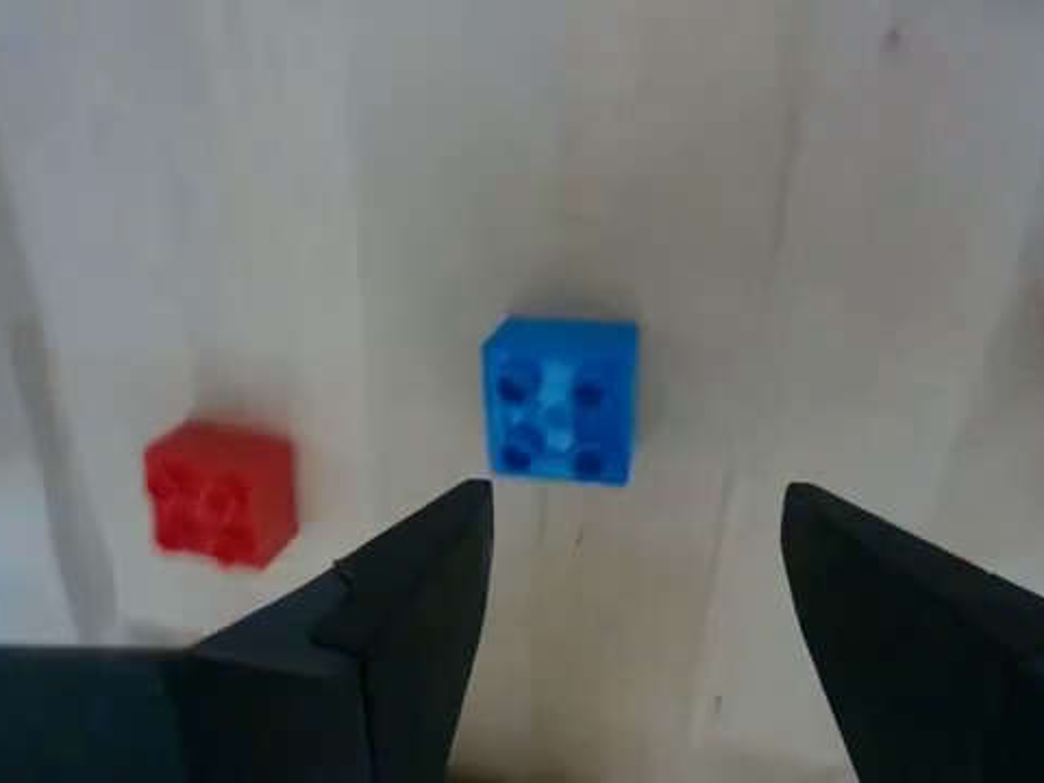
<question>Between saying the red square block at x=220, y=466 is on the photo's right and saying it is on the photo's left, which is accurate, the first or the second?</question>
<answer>the second</answer>
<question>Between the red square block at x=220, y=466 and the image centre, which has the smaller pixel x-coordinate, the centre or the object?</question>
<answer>the object</answer>
